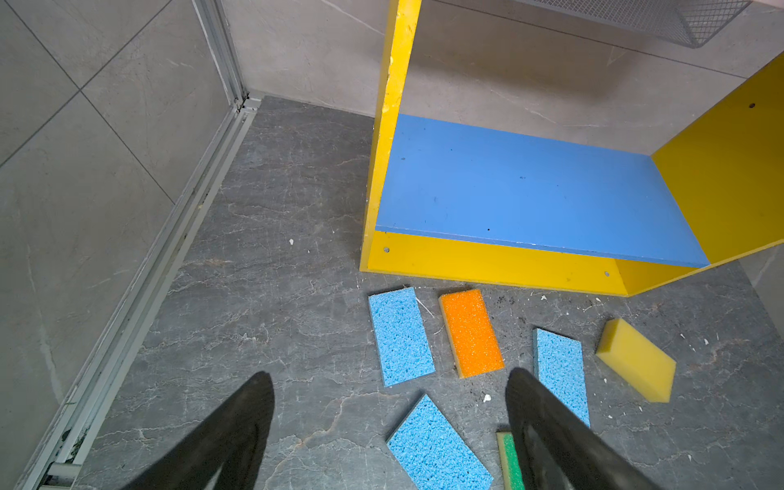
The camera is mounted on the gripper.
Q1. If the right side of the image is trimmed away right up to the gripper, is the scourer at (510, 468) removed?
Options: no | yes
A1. yes

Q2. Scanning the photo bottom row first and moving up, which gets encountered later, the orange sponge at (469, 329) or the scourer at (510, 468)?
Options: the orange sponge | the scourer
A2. the orange sponge

